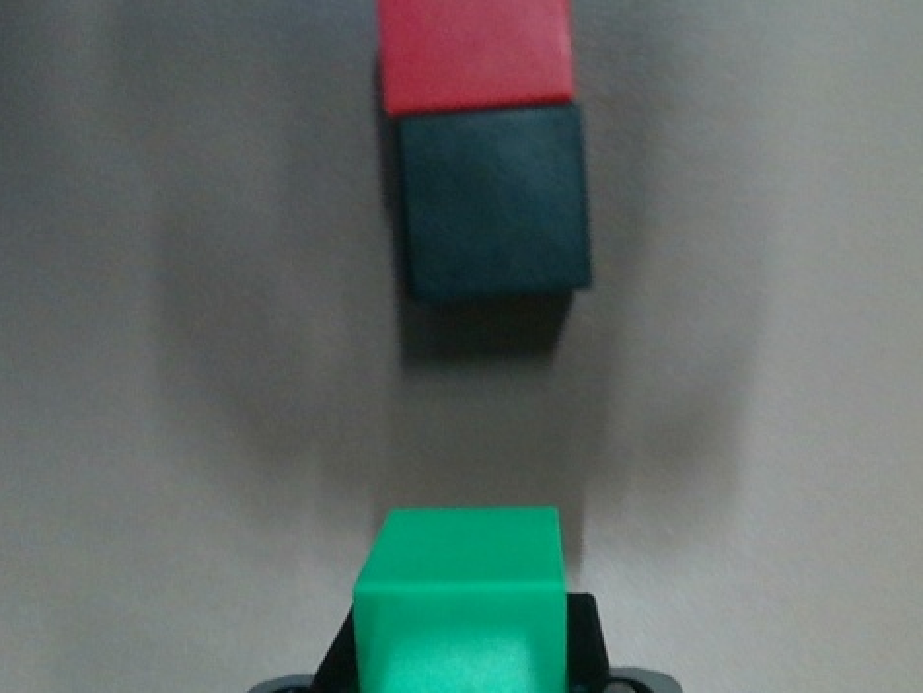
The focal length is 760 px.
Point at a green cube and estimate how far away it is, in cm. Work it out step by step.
Position in the image: (460, 592)
Opposite edges: (357, 641), (565, 641)
Size in the image = 565 - 357 = 208 px
Actual size ≈ 3.5 cm
Distance from the camera = focal length * actual size / size in the image = 760 * 3.5 / 208 = 12.8 cm
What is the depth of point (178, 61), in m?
0.170
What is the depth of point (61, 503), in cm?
17.7
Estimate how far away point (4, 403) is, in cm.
17.5
